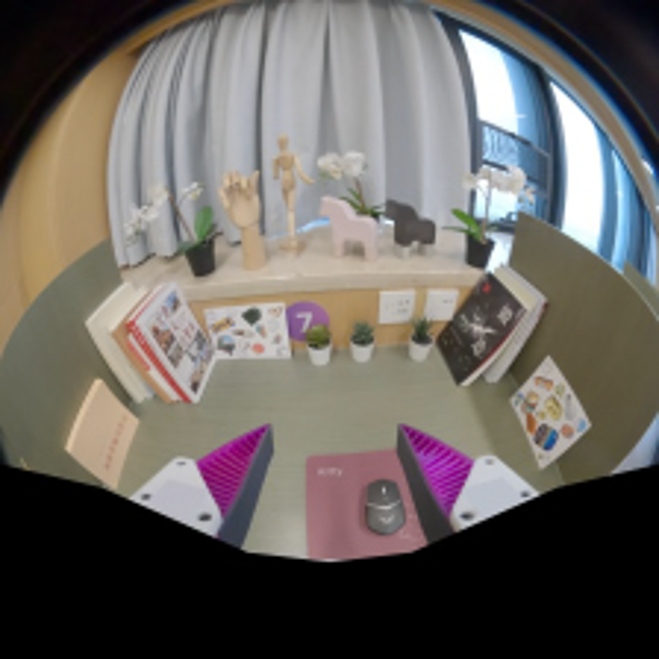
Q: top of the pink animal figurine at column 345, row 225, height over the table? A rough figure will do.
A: ~35 cm
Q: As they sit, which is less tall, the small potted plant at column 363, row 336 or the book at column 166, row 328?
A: the small potted plant
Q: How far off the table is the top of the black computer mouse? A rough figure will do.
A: ~5 cm
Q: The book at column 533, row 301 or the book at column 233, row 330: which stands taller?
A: the book at column 533, row 301
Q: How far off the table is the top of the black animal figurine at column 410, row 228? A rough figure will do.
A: ~35 cm
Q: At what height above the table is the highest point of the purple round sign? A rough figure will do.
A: ~13 cm
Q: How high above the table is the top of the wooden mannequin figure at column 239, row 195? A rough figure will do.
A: ~45 cm
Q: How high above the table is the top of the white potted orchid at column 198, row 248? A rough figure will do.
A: ~46 cm
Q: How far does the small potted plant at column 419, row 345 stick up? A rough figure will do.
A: ~11 cm
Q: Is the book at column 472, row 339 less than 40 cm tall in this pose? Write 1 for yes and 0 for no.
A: 1
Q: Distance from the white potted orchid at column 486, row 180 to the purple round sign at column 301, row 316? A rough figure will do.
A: ~59 cm
